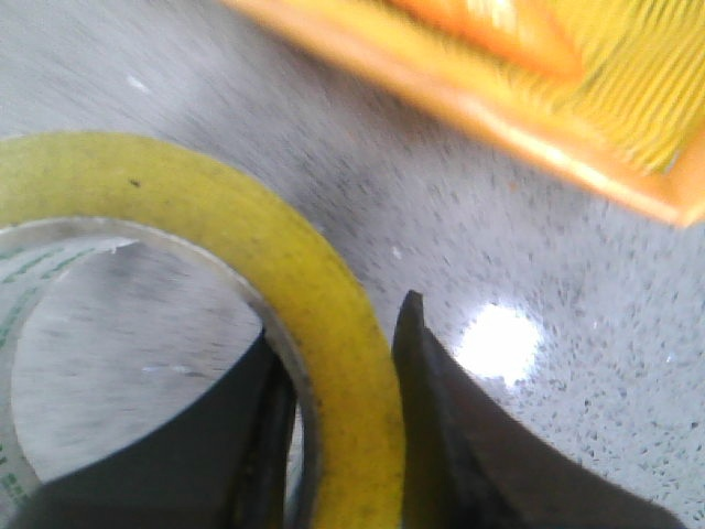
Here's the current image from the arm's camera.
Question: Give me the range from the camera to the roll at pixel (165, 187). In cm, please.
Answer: ~9.3cm.

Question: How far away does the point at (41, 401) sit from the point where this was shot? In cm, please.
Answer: ~22.4cm.

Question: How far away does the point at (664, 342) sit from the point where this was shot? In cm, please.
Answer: ~20.8cm.

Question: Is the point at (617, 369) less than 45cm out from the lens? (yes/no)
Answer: Yes.

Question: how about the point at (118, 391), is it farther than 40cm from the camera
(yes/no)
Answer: No.

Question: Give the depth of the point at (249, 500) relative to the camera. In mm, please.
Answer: ~70mm.

